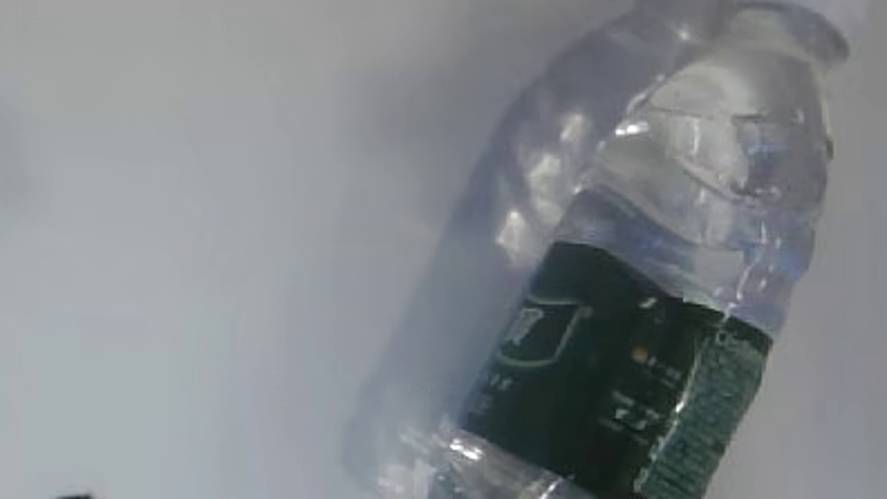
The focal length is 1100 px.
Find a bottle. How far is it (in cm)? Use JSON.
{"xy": [621, 377], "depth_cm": 25.3}
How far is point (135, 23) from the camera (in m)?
0.31
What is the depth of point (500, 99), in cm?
31.3
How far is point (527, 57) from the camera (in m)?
0.32
